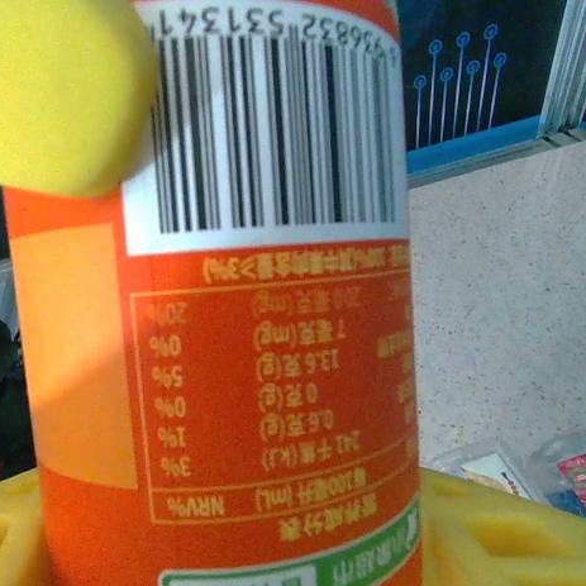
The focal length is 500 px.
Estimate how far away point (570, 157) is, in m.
0.619
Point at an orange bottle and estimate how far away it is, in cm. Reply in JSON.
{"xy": [215, 310], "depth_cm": 5.0}
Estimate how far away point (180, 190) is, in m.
0.049
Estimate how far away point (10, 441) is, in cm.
44.3
